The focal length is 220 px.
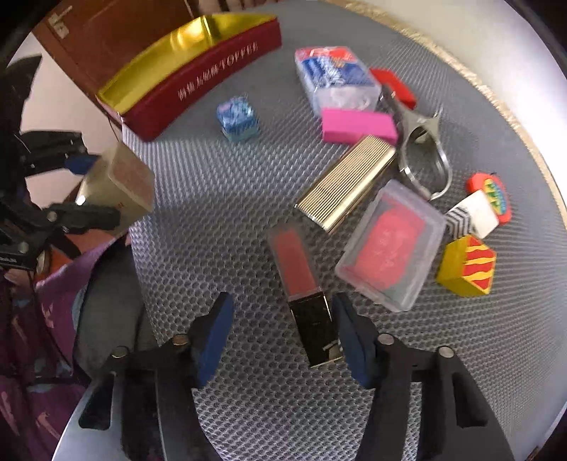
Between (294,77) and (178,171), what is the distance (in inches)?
6.15

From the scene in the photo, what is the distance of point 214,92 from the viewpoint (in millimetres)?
195

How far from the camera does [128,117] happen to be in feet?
0.47

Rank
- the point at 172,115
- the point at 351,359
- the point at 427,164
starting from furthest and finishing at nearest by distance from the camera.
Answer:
the point at 172,115, the point at 427,164, the point at 351,359

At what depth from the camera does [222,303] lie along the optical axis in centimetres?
10.0

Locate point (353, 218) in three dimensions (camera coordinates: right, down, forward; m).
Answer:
(0.048, -0.014, 0.139)

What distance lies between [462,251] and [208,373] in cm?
15.0

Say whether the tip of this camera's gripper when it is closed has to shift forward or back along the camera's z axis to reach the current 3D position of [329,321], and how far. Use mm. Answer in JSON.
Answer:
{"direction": "back", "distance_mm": 21}

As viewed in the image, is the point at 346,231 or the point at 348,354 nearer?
the point at 348,354

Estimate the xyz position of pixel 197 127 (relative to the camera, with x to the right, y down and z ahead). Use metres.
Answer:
(-0.082, -0.110, 0.182)

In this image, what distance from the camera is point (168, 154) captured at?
0.18 meters

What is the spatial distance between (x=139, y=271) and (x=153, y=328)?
0.155 feet

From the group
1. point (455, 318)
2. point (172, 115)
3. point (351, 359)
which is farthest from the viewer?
point (172, 115)

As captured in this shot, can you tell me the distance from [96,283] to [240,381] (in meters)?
0.19

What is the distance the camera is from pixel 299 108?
17.4cm

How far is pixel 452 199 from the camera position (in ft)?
0.45

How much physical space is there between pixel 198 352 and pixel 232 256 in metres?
0.08

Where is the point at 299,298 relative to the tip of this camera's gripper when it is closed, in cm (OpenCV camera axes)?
(0.8, -0.6, -1.7)

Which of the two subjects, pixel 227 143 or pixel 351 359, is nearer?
pixel 351 359

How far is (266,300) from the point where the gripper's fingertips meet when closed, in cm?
1.1

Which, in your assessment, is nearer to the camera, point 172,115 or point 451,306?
point 451,306

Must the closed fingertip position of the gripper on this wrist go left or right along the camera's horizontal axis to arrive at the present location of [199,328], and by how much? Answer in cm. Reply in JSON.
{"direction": "left", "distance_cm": 3.5}

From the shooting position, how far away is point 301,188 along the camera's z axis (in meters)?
0.15

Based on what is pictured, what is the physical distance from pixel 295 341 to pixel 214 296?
6.1cm

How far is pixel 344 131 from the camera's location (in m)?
0.14

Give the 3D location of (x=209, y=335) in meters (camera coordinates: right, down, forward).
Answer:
(-0.029, 0.038, 0.077)

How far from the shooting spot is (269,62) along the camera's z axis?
0.655 ft
